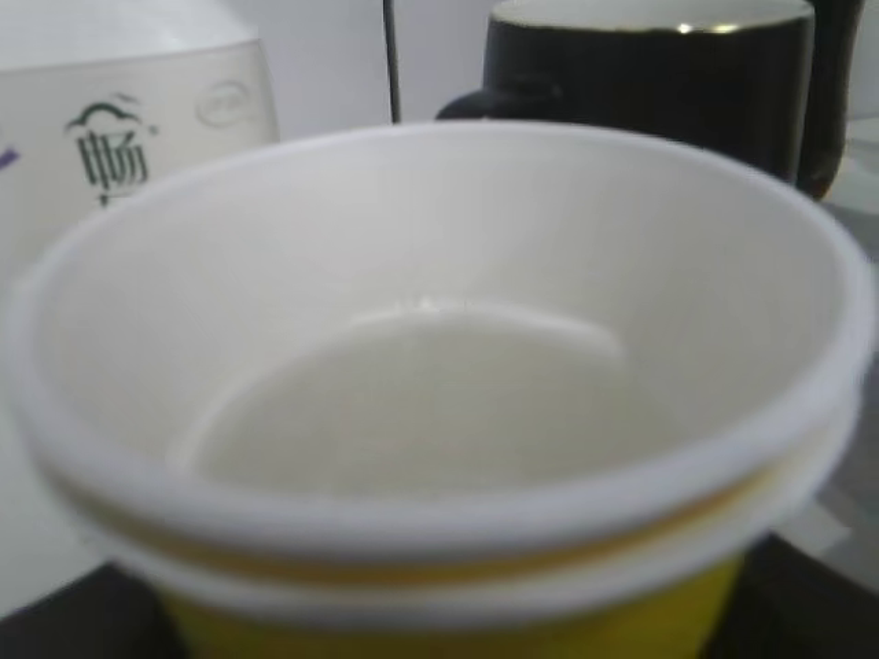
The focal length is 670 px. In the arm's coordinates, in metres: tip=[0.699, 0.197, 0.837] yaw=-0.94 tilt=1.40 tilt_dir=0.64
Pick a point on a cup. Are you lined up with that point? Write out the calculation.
Cup: pixel (709, 74)
Where the gripper would land if it went straight down: (454, 506)
Offset right in the picture ~ 0.058 m
Offset up in the picture ~ 0.069 m
Picture right, in the arm's axes = (cos(yaw), sin(yaw)) = (cos(-0.94), sin(-0.94)) = (0.590, -0.808)
Picture up, in the arm's axes = (-sin(yaw), cos(yaw)) = (0.808, 0.590)
Move = offset right * picture right + offset up * picture up = 0.058 * (0.590, -0.808) + 0.069 * (0.808, 0.590) = (0.090, -0.006) m
New position = tip + move = (0.699, 0.197) + (0.090, -0.006) = (0.789, 0.191) m
Length of the move = sqrt(0.090**2 + (-0.006)**2) = 0.090 m
Lined up (within 0.02 m)? 0.090 >= 0.02, so no
